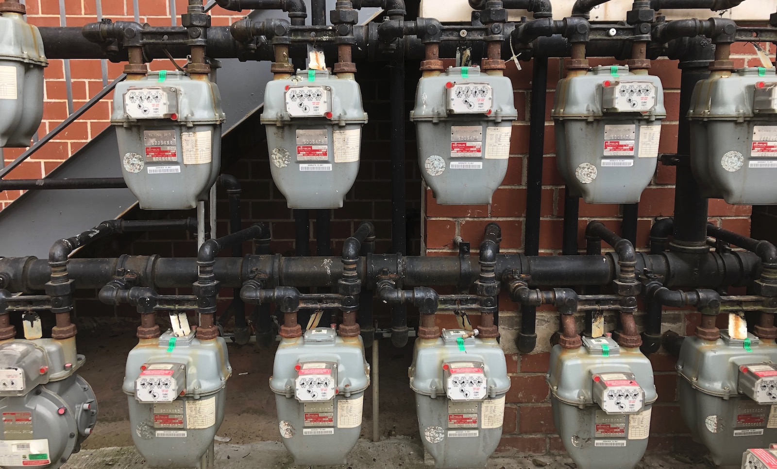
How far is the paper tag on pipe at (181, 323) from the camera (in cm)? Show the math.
Edges: (174, 312), (180, 336)
Real span ≈ 8.6 cm
Apparent span = √((180 - 174)² + (336 - 312)²) = 25 px
Focal length ≈ 510 px
Distance = focal length · real span / apparent span = 510 · 8.6 / 25 = 175.4 cm
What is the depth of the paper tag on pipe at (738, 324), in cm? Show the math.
Edges: (740, 312), (740, 340)
Real span ≈ 9.4 cm
Apparent span = 340 - 312 = 28 px
Distance = focal length · real span / apparent span = 510 · 9.4 / 28 = 171.2 cm
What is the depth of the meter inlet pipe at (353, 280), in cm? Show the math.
Edges: (363, 222), (345, 337)
Real span ≈ 38.6 cm
Apparent span = √((363 - 345)² + (337 - 222)²) = 116 px
Distance = focal length · real span / apparent span = 510 · 38.6 / 116 = 169.7 cm
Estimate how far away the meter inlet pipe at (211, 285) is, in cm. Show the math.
Edges: (258, 223), (200, 339)
Real span ≈ 43.4 cm
Apparent span = √((258 - 200)² + (339 - 223)²) = 130 px
Distance = focal length · real span / apparent span = 510 · 43.4 / 130 = 170.3 cm
